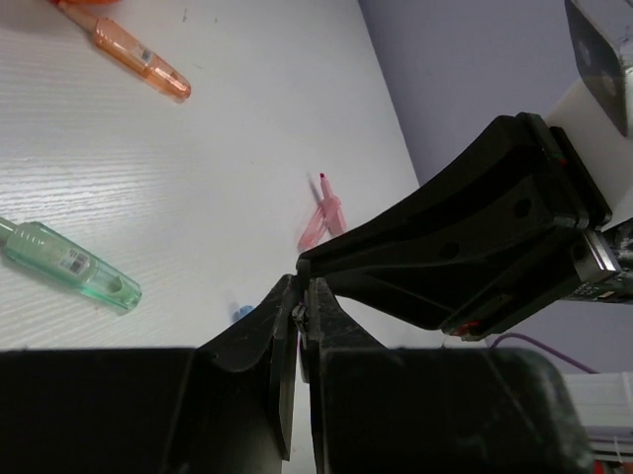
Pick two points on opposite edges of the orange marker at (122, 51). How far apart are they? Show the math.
Real span ~ 2.6 cm
Edges: (115, 61), (134, 37)
Span in the image = sqrt((134 - 115)**2 + (61 - 37)**2) = 31 px
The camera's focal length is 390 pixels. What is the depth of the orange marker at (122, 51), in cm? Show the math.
Distance = focal length * real span / span in the image = 390 * 2.6 / 31 = 32.7 cm
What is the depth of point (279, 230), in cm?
41.9
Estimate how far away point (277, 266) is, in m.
0.404
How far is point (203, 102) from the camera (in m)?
0.376
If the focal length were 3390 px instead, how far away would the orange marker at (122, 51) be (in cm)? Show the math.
Distance = focal length * real span / span in the image = 3390 * 2.6 / 31 = 284.3 cm
